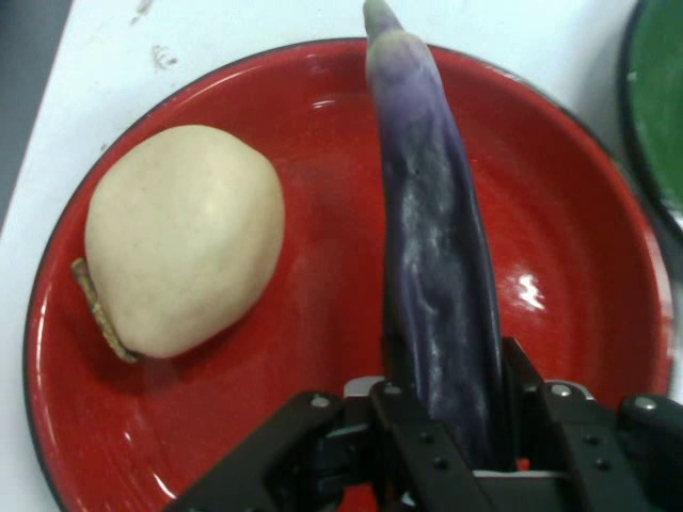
sensor-to-surface at (353,140) distance (centimetres) = 30
the surface at (211,186)/the long glossy purple eggplant at (433,244) farther from lens = surface at (211,186)
sensor-to-surface at (298,74) distance (centimetres) = 29
distance from camera to the surface at (146,416) (centimetres) = 27
true distance the long glossy purple eggplant at (433,244) to the surface at (353,140) (centimetres) = 13
depth to the surface at (43,141) (centimetres) = 32
depth order the surface at (619,308) vs the surface at (51,91) - farther = surface at (51,91)
